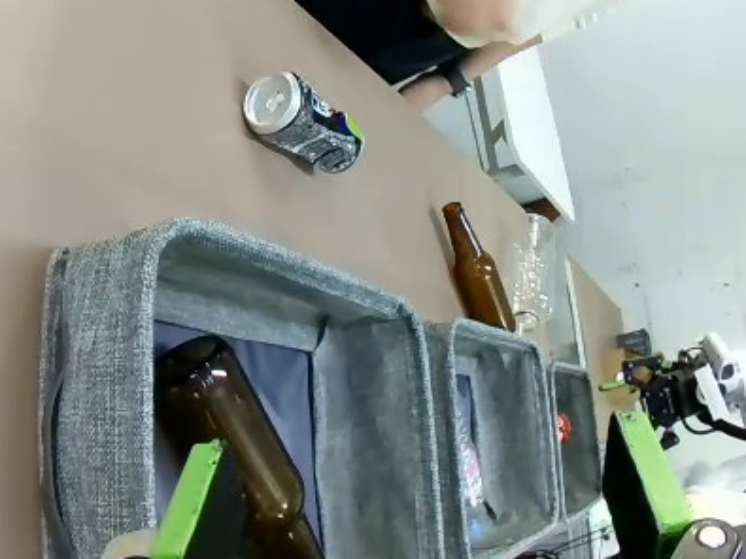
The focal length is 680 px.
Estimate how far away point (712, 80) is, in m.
3.109
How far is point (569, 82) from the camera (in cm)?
338.9
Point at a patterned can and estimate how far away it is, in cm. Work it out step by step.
Location: (288, 114)
Endpoints: (282, 151), (321, 98)
Apparent size = √((321 - 282)² + (151 - 98)²) = 66 px
True size ≈ 5.2 cm
Distance = focal length × true size / apparent size = 680 × 5.2 / 66 = 53.6 cm
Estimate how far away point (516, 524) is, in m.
0.739
